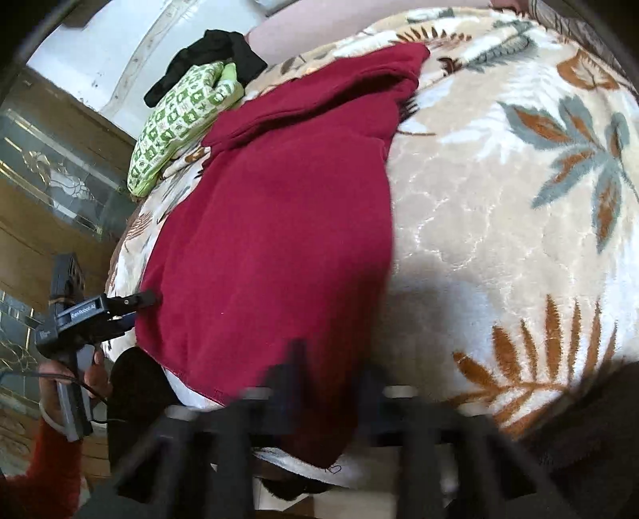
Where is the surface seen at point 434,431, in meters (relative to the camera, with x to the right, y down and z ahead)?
(0.034, 0.044, 0.059)

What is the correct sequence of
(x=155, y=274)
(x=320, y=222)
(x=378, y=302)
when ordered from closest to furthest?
(x=378, y=302), (x=320, y=222), (x=155, y=274)

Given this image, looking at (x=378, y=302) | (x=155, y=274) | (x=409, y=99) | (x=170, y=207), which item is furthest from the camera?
(x=170, y=207)

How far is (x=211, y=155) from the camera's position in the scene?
33.7cm

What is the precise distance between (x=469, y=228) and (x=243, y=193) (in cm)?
20.1

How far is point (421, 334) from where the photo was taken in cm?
10.9

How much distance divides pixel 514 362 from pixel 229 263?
204 mm

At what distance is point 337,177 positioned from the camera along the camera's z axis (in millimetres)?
162

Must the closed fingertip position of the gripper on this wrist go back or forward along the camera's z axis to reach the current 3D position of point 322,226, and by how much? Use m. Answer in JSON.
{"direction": "forward", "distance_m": 0.022}

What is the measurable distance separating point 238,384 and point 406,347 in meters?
0.109

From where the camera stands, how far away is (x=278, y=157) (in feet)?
0.679

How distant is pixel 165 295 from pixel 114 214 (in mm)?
1137

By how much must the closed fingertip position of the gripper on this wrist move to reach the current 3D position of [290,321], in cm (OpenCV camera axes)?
(-1.8, -1.5, 0.9)

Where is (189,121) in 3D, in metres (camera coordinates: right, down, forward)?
(-0.344, -0.425, 0.475)

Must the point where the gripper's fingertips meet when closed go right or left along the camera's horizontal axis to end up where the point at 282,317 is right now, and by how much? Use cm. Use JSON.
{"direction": "left", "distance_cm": 2.3}

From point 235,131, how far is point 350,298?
1.067ft

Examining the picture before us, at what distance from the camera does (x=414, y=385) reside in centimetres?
10.3

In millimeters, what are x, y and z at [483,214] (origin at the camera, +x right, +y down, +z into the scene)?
(88, -38, 109)

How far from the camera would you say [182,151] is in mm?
584

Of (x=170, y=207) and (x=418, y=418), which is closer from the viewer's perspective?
(x=418, y=418)

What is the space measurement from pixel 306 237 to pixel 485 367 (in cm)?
12.5

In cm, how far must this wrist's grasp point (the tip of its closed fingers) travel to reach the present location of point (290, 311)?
3.0

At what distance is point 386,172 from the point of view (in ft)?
0.514

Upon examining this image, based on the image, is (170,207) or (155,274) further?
(170,207)

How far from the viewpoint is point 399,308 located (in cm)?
11.9

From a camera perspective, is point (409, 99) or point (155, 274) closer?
point (409, 99)

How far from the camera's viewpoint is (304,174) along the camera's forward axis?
0.589ft
